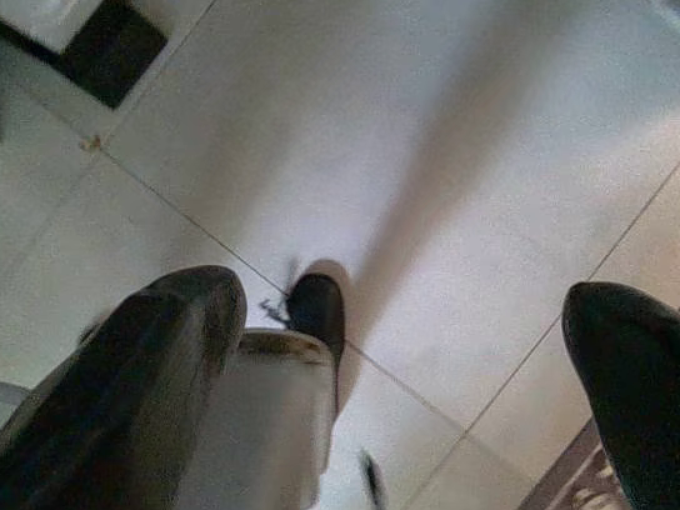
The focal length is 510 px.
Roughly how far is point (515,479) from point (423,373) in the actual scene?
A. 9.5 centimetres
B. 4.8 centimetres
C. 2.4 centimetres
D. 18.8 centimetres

D.

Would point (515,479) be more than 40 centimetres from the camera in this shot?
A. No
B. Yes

B.

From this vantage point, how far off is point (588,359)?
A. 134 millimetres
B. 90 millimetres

B.

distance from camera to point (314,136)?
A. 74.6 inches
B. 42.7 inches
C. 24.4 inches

C.

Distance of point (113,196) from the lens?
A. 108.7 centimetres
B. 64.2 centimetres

B.

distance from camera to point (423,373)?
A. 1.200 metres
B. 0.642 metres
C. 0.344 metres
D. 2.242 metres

B.

